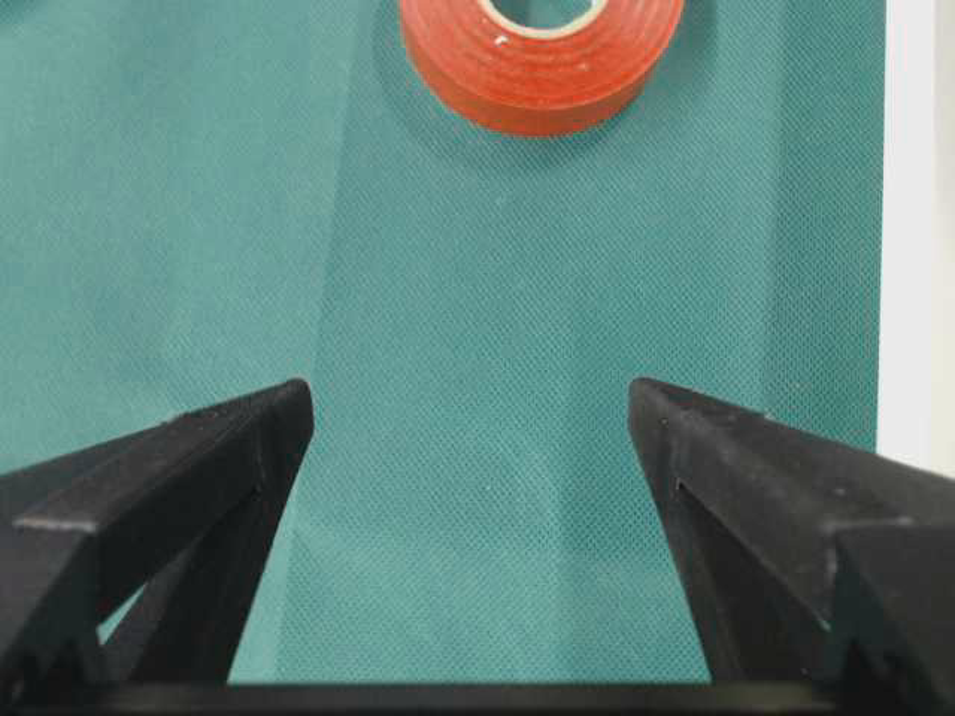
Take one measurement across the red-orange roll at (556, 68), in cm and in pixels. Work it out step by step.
Physical size: about 6.1 cm
Edges: (415, 68), (651, 68)
Size in pixels = 651 - 415 = 236 px
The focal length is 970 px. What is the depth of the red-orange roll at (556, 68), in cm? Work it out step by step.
Distance from the camera = focal length * physical size / size in pixels = 970 * 6.1 / 236 = 25.1 cm
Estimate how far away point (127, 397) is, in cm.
24.7
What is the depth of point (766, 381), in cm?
25.1
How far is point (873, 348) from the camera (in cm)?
25.3
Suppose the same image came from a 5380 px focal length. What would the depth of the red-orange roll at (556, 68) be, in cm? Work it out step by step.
Distance from the camera = focal length * physical size / size in pixels = 5380 * 6.1 / 236 = 139.1 cm
